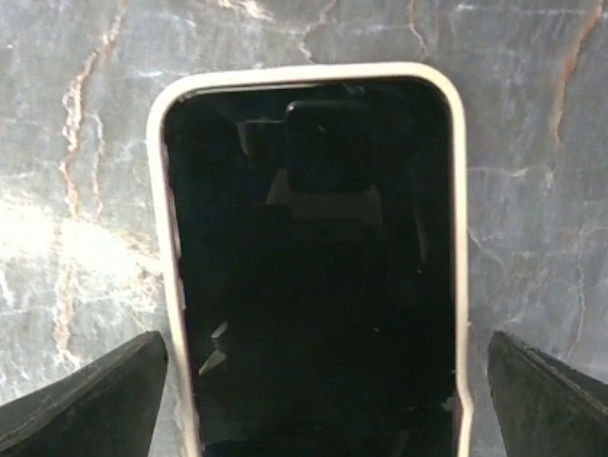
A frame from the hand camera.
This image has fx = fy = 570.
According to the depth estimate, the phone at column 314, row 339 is 152 millimetres from the camera.
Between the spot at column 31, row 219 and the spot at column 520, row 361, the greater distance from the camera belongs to the spot at column 31, row 219.
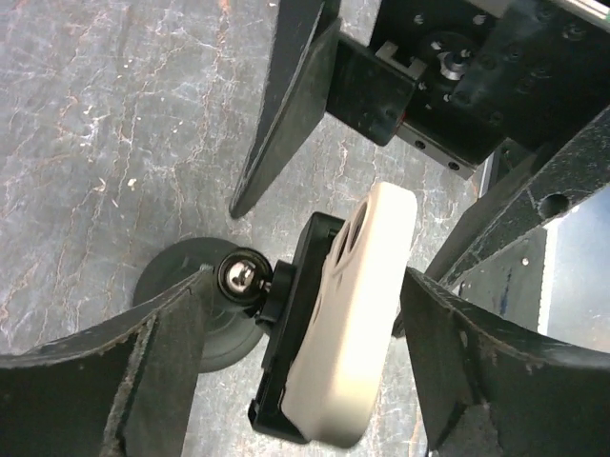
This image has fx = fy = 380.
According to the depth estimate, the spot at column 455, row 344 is 92 millimetres from the camera.
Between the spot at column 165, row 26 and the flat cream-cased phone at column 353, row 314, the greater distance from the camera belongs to the spot at column 165, row 26.
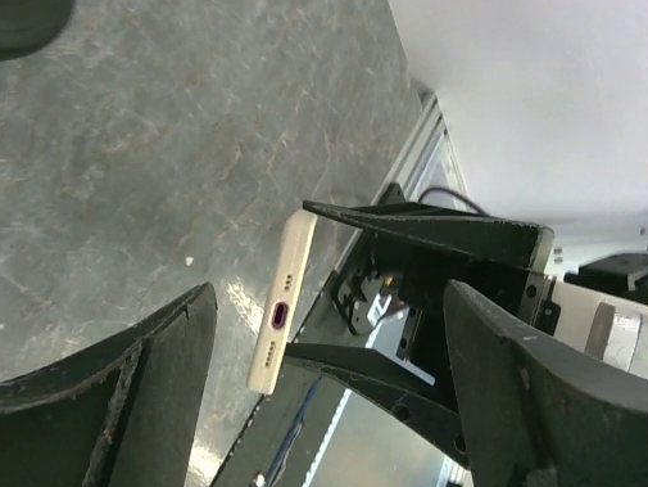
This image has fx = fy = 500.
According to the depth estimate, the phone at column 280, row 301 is 200 millimetres from the camera.
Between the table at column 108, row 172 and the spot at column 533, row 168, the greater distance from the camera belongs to the spot at column 533, row 168.
